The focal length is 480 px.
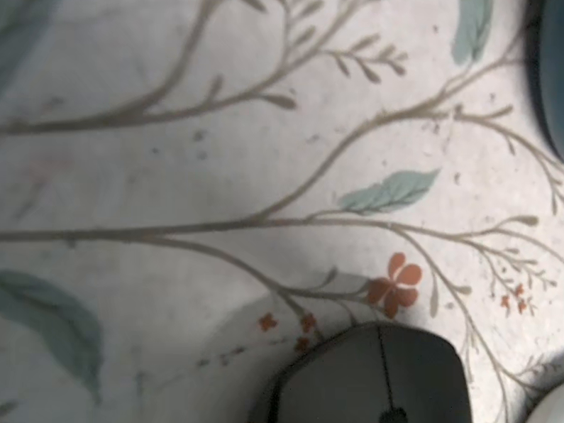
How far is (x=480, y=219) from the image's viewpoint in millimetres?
121

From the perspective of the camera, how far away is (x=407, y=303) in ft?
0.376

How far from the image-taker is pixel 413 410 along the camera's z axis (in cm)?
9.3

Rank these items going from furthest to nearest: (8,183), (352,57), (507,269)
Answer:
(507,269) → (352,57) → (8,183)

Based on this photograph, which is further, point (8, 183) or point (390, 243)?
point (390, 243)

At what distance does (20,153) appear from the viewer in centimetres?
7.8

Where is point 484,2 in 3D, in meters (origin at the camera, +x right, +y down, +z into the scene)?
(0.048, -0.045, 0.111)

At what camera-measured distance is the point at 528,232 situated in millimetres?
131

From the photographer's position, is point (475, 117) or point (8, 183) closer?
point (8, 183)

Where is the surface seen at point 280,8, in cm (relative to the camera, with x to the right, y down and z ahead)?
(0.1, -3.4, 9.2)

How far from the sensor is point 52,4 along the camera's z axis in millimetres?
77

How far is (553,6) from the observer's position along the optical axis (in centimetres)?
10.8

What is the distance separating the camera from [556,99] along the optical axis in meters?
0.108

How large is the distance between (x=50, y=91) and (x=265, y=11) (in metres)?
0.038

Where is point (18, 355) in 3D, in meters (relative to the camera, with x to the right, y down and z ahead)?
(-0.042, 0.022, 0.081)

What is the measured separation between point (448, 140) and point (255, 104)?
4.9cm

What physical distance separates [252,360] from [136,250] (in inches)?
1.25

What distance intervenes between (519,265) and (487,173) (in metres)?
0.031

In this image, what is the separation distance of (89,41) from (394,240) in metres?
0.070

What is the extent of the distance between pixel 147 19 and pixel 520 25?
0.089 metres

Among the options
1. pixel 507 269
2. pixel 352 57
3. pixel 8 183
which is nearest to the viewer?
pixel 8 183

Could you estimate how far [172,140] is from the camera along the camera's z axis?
87 millimetres

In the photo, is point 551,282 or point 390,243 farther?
point 551,282
